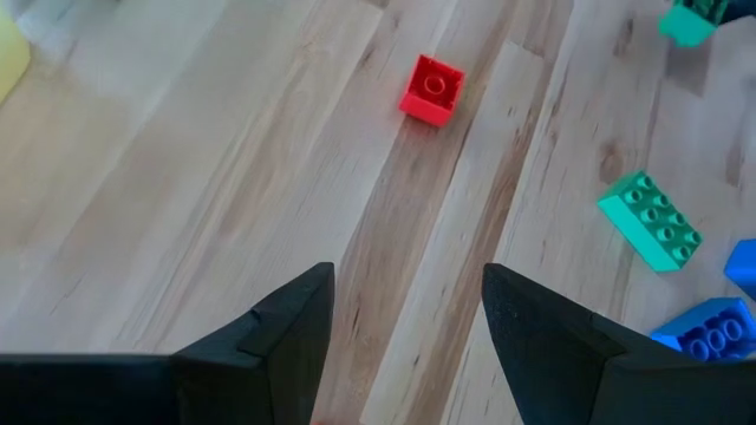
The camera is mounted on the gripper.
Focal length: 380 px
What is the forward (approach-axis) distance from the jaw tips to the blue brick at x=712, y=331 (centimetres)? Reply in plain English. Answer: The along-axis distance from the fingertips to the blue brick at x=712, y=331 works out to 10.5 centimetres.
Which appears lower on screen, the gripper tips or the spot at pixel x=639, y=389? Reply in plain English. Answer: The spot at pixel x=639, y=389 is lower in the image.
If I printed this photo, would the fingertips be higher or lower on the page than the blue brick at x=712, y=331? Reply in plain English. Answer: The fingertips are higher in the photo.
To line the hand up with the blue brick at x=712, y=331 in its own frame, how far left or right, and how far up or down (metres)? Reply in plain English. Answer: To center the blue brick at x=712, y=331 on the tool axis, the gripper moves 0.200 metres to the right and 0.095 metres down.
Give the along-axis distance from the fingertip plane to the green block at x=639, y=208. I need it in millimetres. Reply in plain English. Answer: Projected onto the approach axis, the distance from the fingertips to the green block at x=639, y=208 comes to 143 millimetres.
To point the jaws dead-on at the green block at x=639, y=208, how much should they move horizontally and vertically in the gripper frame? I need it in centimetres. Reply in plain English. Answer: The alignment correction needed for the green block at x=639, y=208 in the gripper's frame is 16.1 centimetres to the right and 2.6 centimetres down.
